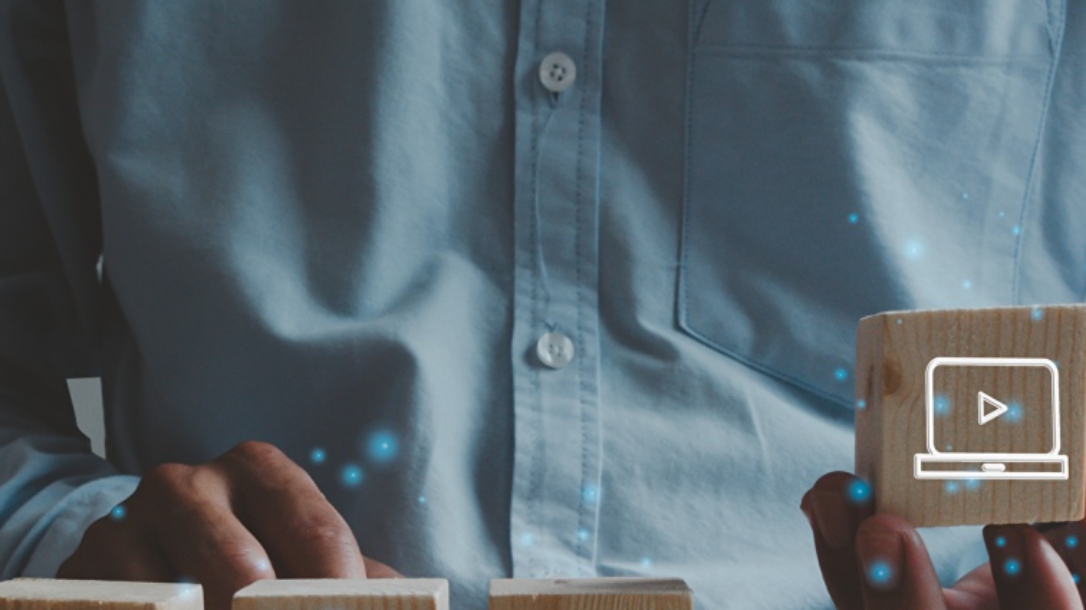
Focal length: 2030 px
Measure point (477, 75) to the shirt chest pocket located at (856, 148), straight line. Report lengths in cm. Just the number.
11.7

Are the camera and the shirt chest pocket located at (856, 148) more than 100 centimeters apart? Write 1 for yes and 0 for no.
0

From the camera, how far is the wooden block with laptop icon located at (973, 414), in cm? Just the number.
42.2

